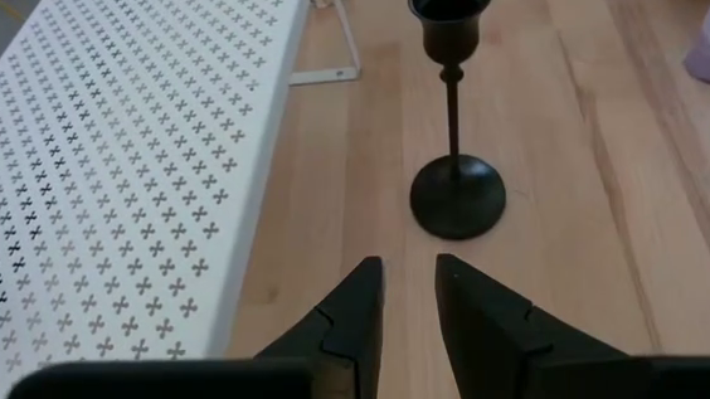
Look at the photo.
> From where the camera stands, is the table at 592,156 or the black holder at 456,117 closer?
The black holder.
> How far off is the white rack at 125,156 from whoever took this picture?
207 mm.
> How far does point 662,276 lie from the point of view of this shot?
243 mm.
